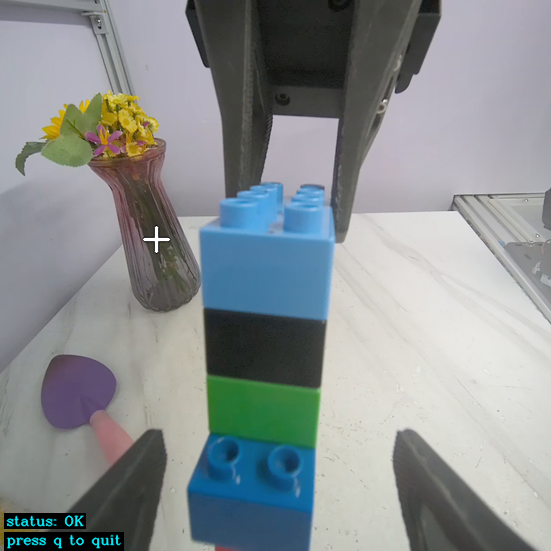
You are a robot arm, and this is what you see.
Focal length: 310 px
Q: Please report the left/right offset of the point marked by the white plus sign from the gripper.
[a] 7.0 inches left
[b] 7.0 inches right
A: [a] 7.0 inches left
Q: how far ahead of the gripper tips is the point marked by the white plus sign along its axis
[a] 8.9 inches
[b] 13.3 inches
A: [b] 13.3 inches
